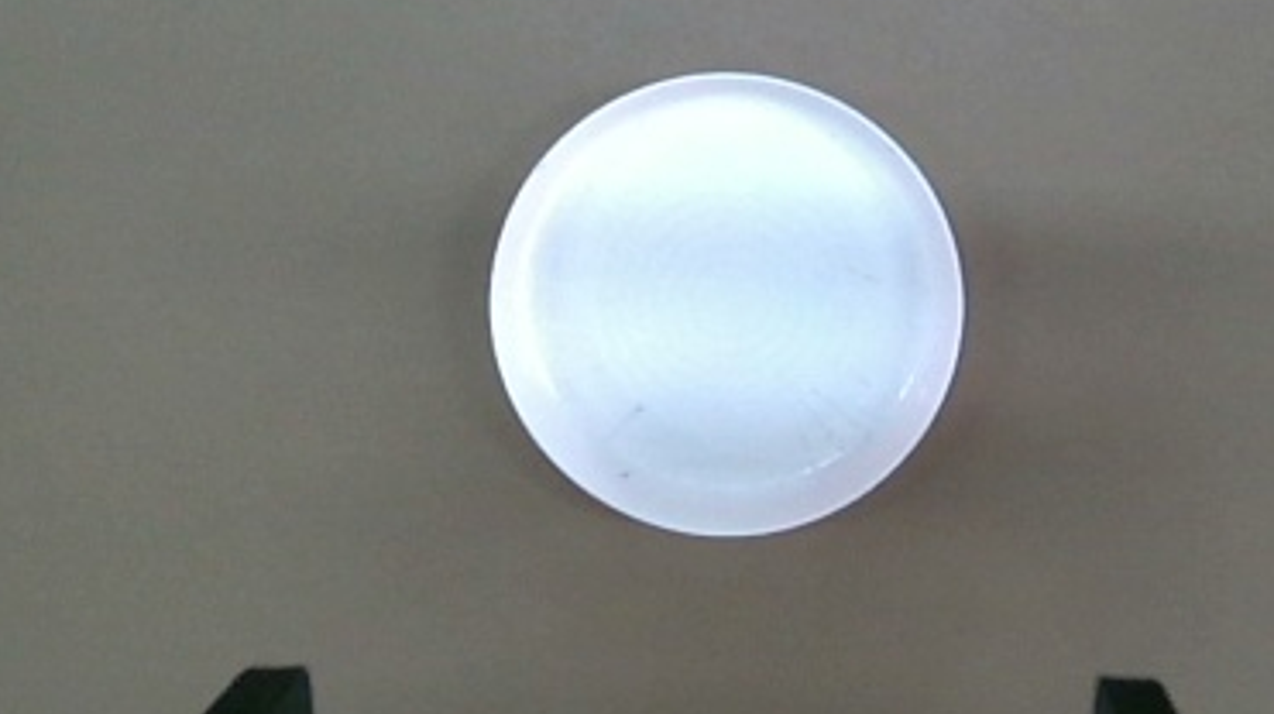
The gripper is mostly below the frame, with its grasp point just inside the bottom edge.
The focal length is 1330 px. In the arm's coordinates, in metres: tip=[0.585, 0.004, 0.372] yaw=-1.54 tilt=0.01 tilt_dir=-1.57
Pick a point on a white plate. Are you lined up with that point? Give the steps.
White plate: pixel (729, 269)
Going straight down, the gripper lands at: (757, 267)
Offset right in the image ≈ -0.011 m
Offset up in the image ≈ -0.001 m
Image right, in the arm's axes = (cos(yaw), sin(yaw)) = (cos(-1.54), sin(-1.54)) = (0.031, -1.000)
Image up, in the arm's axes = (-sin(yaw), cos(yaw)) = (1.000, 0.031)
Move = offset right × image right + offset up × image up = -0.011 × (0.031, -1.000) + (-0.001) × (1.000, 0.031) = (-0.001, 0.011) m
Target = tip + move = (0.585, 0.004) + (-0.001, 0.011) = (0.584, 0.015) m
Length of the move = √((-0.001)² + 0.011²) = 0.011 m
Lined up (within 0.02 m)? 0.011 < 0.02, so yes
